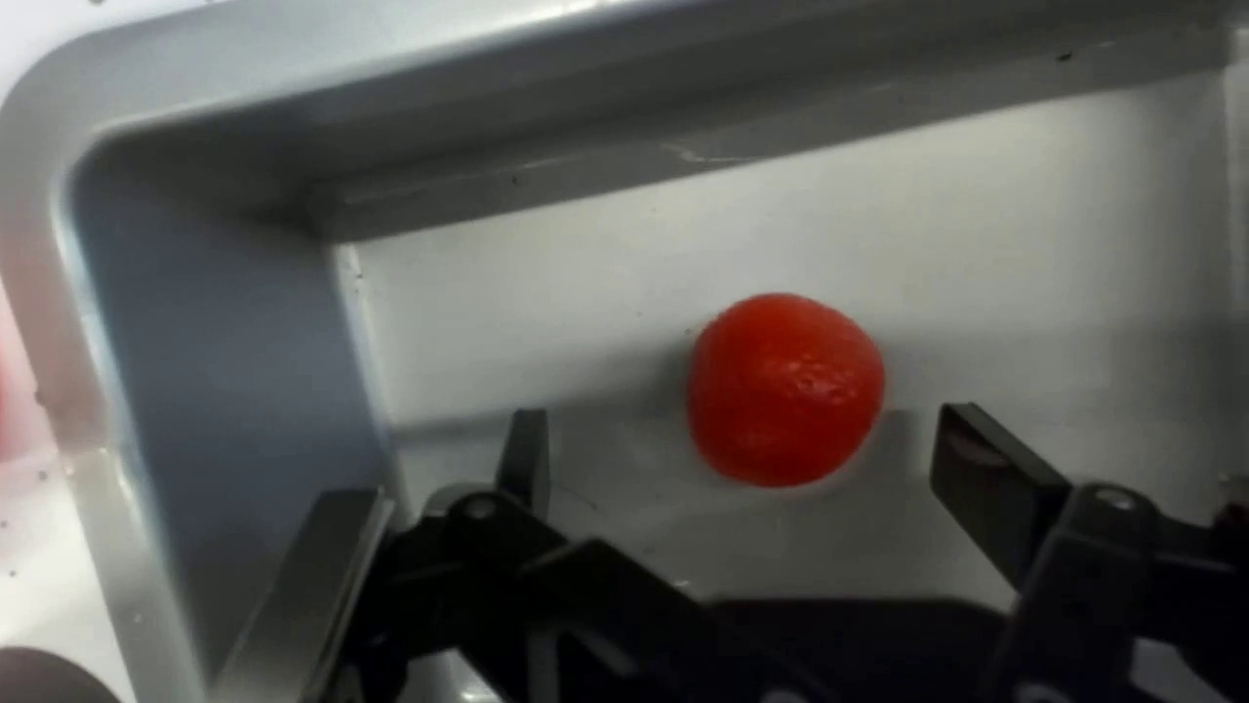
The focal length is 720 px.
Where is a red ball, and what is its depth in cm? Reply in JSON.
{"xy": [785, 392], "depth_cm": 15.6}
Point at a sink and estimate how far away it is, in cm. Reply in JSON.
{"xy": [547, 264], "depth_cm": 17.9}
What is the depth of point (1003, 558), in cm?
12.7
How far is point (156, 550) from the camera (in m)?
0.124
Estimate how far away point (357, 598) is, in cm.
9.1
